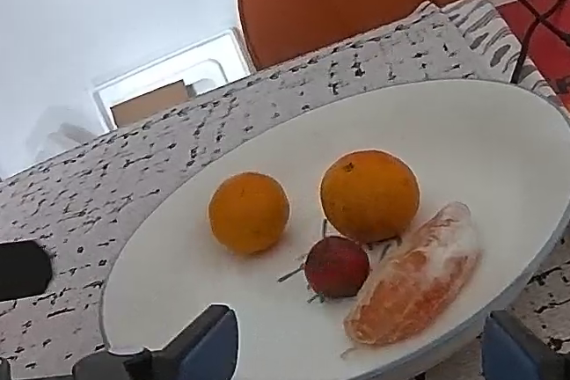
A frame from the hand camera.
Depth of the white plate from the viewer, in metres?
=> 0.283 metres
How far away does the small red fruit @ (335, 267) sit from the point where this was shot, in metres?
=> 0.261 metres
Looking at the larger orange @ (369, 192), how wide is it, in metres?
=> 0.041 metres
